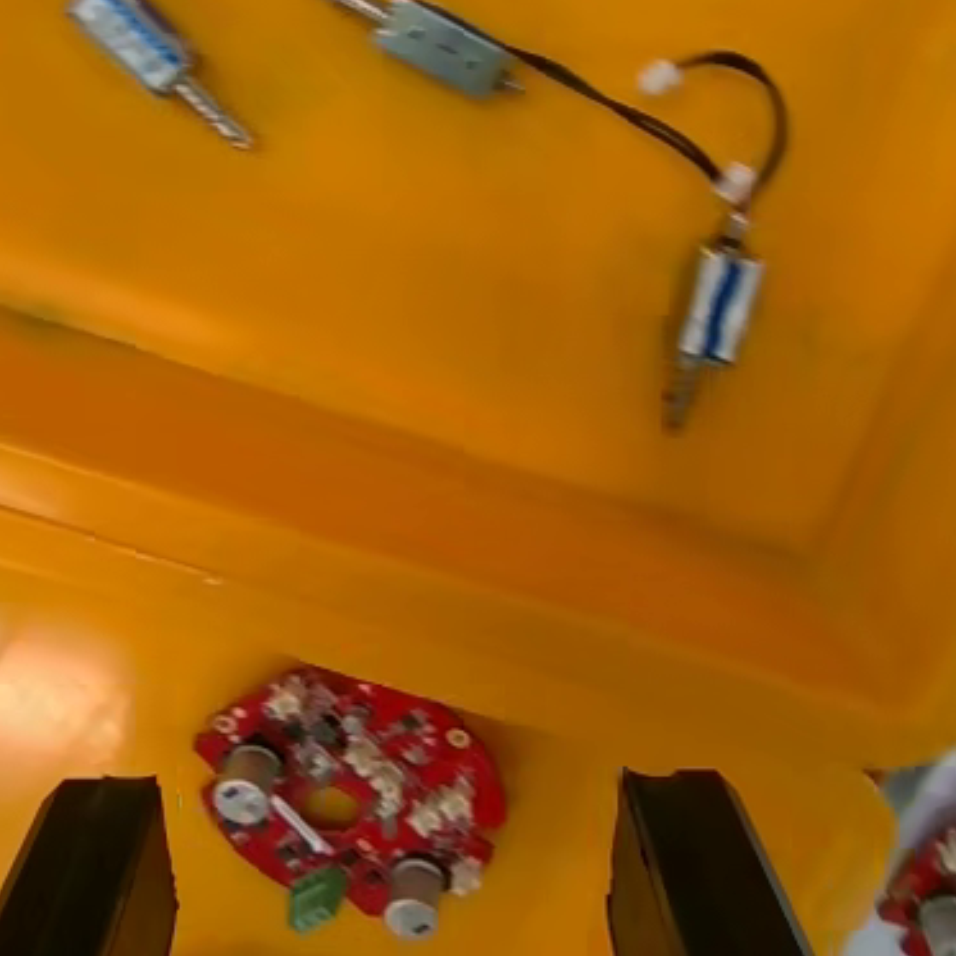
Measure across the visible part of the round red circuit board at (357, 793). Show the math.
True size ≈ 9.5 cm
Endpoints: (199, 740), (488, 837)
Apparent size = √((488 - 199)² + (837 - 740)²) = 305 px
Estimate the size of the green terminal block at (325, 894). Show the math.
True size ≈ 2.0 cm
Endpoints: (287, 914), (347, 884)
Apparent size = √((347 - 287)² + (914 - 884)²) = 67 px
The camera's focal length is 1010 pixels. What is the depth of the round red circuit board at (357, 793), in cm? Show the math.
Depth = focal length · true size / apparent size = 1010 · 9.5 / 305 = 31.5 cm
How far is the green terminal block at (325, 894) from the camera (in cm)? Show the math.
Depth = focal length · true size / apparent size = 1010 · 2.0 / 67 = 30.1 cm
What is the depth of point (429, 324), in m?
0.271
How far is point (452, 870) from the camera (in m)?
0.303
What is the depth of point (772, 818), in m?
0.235
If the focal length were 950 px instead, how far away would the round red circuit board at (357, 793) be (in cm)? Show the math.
Depth = focal length · true size / apparent size = 950 · 9.5 / 305 = 29.6 cm
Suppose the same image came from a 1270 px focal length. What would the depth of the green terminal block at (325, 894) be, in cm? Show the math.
Depth = focal length · true size / apparent size = 1270 · 2.0 / 67 = 37.9 cm
